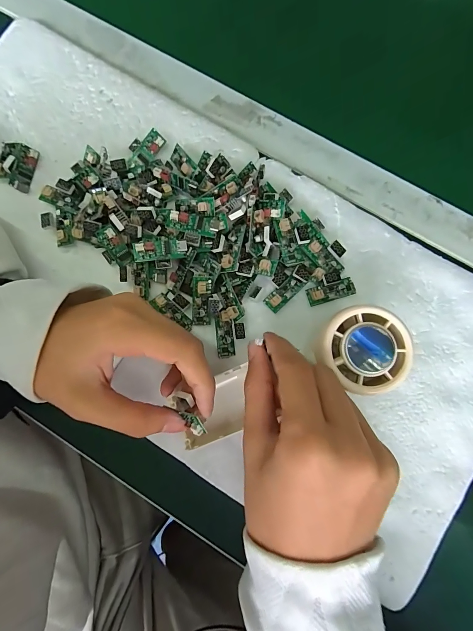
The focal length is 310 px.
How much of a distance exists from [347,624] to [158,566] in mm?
295

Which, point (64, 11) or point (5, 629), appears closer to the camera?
point (5, 629)

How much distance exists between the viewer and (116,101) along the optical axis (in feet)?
0.902

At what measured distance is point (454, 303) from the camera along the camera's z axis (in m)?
0.248

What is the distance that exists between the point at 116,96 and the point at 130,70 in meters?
0.035

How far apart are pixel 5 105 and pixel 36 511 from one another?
0.355 m

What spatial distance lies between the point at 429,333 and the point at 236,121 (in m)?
0.250

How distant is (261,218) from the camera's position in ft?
0.779

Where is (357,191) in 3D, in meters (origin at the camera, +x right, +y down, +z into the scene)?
(0.107, -0.109, 0.271)

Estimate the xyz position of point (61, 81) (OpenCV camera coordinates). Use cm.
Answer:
(-15.9, -21.2, 28.0)

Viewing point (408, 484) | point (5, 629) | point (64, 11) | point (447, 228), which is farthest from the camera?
point (64, 11)

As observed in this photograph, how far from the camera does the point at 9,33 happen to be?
0.944ft

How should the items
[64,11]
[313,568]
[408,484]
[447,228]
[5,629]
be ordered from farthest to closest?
[64,11]
[447,228]
[408,484]
[5,629]
[313,568]

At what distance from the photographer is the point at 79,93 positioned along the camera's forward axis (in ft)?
0.908

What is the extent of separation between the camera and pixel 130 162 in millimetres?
259

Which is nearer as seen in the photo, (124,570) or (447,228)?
(447,228)

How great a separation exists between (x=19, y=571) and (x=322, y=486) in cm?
22.4

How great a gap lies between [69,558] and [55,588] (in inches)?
0.74

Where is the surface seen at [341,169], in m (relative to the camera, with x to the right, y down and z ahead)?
(0.094, -0.130, 0.275)

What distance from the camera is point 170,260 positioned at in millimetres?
240

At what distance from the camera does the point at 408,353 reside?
188 mm

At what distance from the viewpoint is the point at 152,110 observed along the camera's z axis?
0.882 feet

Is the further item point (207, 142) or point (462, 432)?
point (207, 142)
